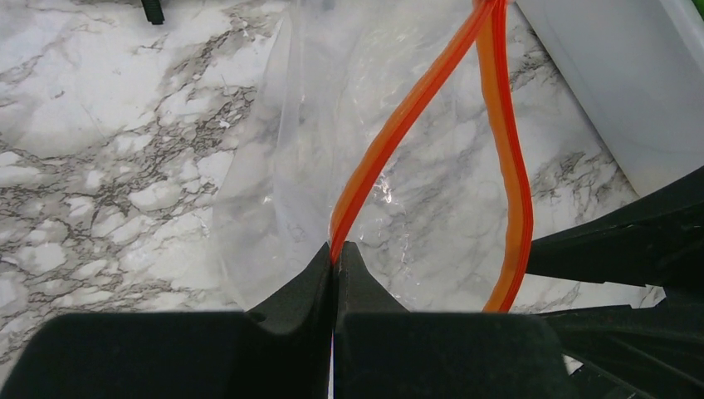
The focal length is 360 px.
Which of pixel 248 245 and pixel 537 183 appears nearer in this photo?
pixel 248 245

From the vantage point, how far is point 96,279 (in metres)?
0.29

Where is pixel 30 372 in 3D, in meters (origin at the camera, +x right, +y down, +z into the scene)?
(-0.028, 0.014, 0.030)

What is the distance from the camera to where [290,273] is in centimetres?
32.5

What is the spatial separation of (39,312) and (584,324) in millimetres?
363

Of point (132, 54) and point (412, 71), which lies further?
point (412, 71)

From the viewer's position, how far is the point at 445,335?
32mm

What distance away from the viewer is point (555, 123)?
1.332 ft

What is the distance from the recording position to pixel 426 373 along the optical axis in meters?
0.03

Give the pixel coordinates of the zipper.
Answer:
(412, 112)

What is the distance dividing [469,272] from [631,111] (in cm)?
22.7

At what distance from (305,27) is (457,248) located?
262 mm

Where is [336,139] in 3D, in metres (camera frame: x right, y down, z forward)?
(-0.018, -0.061, 0.341)

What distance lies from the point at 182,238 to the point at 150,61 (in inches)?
6.02

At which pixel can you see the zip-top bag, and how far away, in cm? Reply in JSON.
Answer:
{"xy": [275, 159], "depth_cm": 32.6}

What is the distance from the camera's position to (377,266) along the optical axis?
345mm

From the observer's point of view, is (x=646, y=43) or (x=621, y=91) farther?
(x=621, y=91)

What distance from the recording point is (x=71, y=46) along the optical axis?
289mm

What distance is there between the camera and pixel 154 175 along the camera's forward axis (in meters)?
0.30
